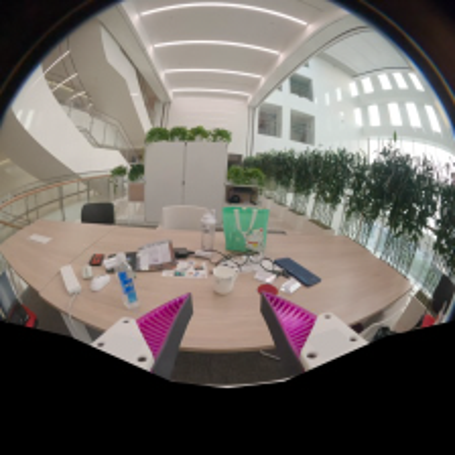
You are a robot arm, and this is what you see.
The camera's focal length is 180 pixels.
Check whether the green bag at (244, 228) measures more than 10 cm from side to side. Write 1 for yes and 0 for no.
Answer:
1
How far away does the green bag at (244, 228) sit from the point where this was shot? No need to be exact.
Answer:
102 cm.
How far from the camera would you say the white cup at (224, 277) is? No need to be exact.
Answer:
The white cup at (224, 277) sits about 64 cm away.
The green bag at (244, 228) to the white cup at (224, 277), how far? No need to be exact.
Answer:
approx 43 cm
